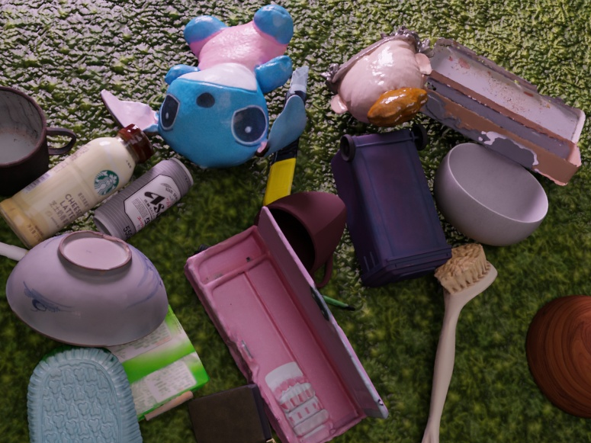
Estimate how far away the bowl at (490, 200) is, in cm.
81.4
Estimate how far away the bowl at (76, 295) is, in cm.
65.6
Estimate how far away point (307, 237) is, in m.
0.718
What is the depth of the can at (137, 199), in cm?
73.5
